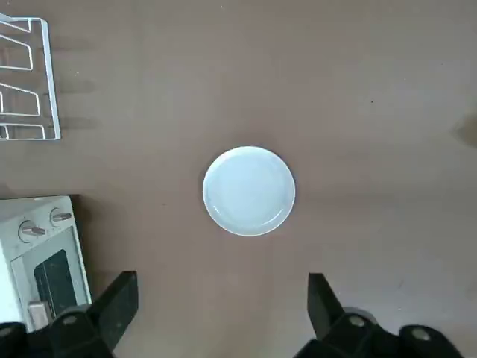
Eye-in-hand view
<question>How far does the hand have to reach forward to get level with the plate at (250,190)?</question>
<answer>Approx. 43.5 cm</answer>
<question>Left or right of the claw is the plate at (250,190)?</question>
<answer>Right</answer>
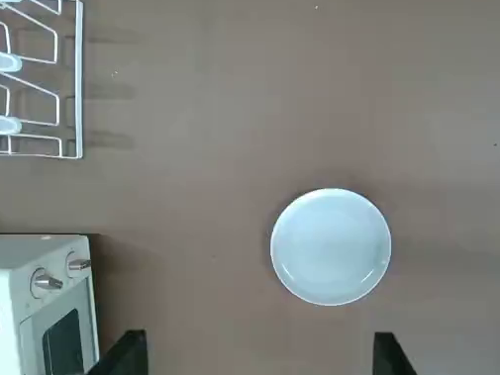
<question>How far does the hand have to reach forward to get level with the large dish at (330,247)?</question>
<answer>Approx. 43.9 cm</answer>
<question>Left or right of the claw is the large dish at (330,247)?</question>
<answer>Right</answer>
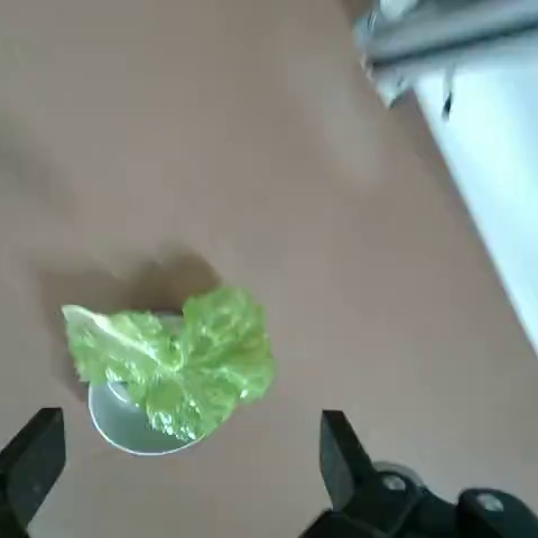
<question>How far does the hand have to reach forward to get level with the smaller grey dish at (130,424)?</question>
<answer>Approx. 19.5 cm</answer>
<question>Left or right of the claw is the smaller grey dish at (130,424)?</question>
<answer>Left</answer>
